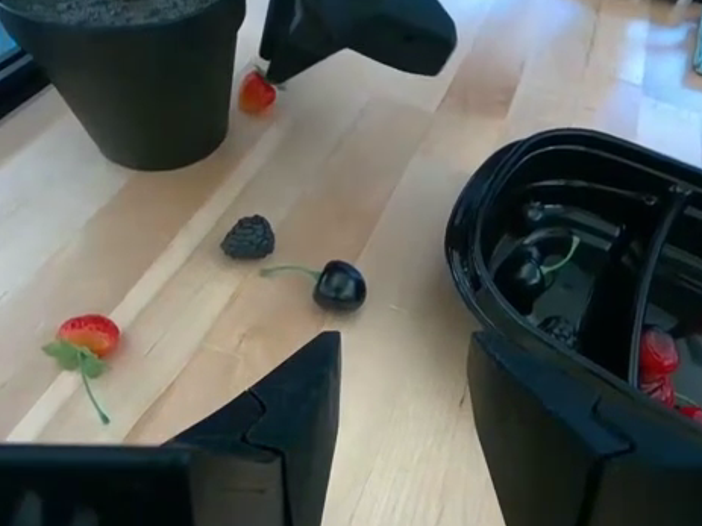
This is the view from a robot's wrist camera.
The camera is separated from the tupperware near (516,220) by 27.9 cm.
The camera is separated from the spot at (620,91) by 38.8 cm.
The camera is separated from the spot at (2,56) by 30.8 cm.
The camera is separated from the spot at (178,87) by 24.1 cm.
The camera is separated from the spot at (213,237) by 26.5 cm.
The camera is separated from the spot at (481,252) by 22.0 cm.
